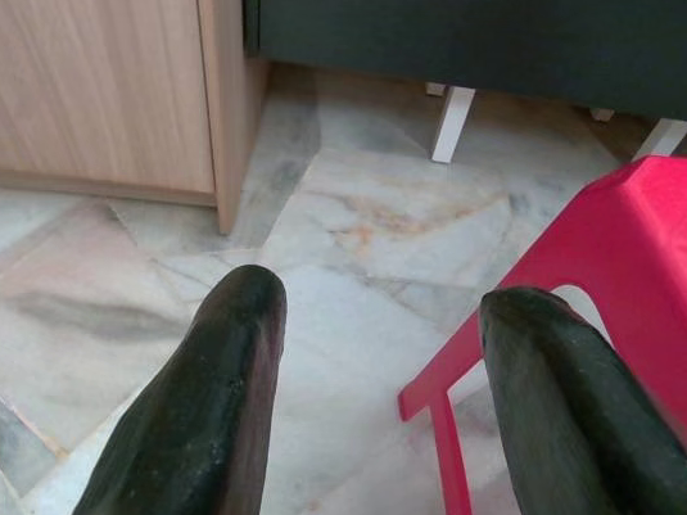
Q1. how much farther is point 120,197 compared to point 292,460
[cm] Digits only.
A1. 22.1

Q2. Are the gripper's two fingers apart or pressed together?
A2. Spread apart

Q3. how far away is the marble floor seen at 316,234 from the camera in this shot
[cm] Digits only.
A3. 86.0

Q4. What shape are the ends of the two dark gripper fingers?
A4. Rounded, blunt tips

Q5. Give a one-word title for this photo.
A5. Indoors

